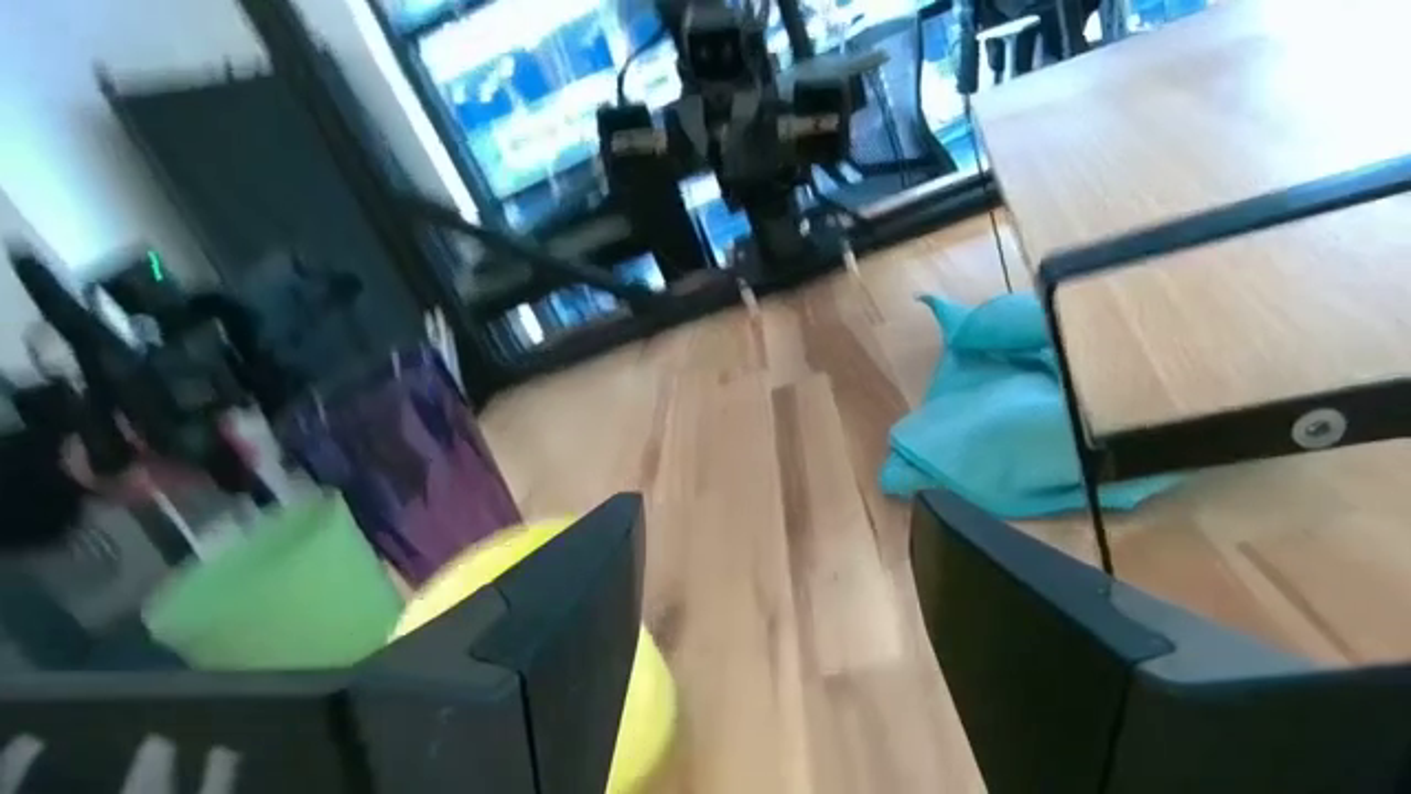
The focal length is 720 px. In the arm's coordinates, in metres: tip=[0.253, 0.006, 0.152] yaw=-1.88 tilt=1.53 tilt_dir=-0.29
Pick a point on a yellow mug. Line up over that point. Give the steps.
Yellow mug: pixel (647, 717)
Going straight down, the gripper lands: below the image
Error right in the image ~ -0.098 m
Error up in the image ~ 0.115 m
Image right, in the arm's axes = (cos(yaw), sin(yaw)) = (cos(-1.88), sin(-1.88)) = (-0.304, -0.953)
Image up, in the arm's axes = (-sin(yaw), cos(yaw)) = (0.953, -0.304)
Move = error right * image right + error up * image up = -0.098 * (-0.304, -0.953) + 0.115 * (0.953, -0.304) = (0.139, 0.058) m
Goal = tip + move = (0.253, 0.006) + (0.139, 0.058) = (0.392, 0.064) m
Distance to move = sqrt(0.139**2 + 0.058**2) = 0.151 m
Lined up already (within 0.02 m)? 0.151 >= 0.02, so no
